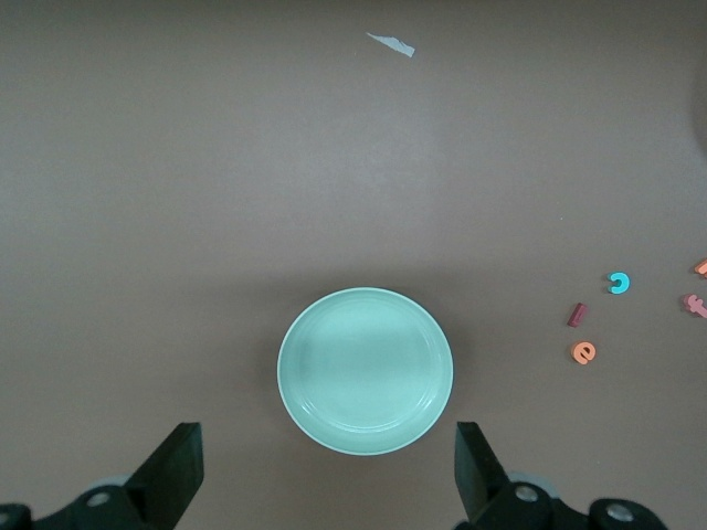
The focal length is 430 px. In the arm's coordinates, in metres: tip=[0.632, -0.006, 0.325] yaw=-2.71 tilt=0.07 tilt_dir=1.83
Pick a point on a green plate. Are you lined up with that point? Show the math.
Green plate: at (365, 363)
Going straight down, the gripper lands at: (351, 279)
Gap right in the picture ≈ 0.014 m
Gap up in the picture ≈ -0.099 m
Picture right, in the arm's axes = (cos(yaw), sin(yaw)) = (cos(-2.71), sin(-2.71)) = (-0.908, -0.418)
Picture up, in the arm's axes = (-sin(yaw), cos(yaw)) = (0.418, -0.908)
Move = gap right × picture right + gap up × picture up = 0.014 × (-0.908, -0.418) + (-0.099) × (0.418, -0.908) = (-0.054, 0.084) m
Goal = tip + move = (0.632, -0.006) + (-0.054, 0.084) = (0.578, 0.078) m
Distance to move = √((-0.054)² + 0.084²) = 0.100 m
Lined up (within 0.02 m)? 0.100 ≥ 0.02, so no
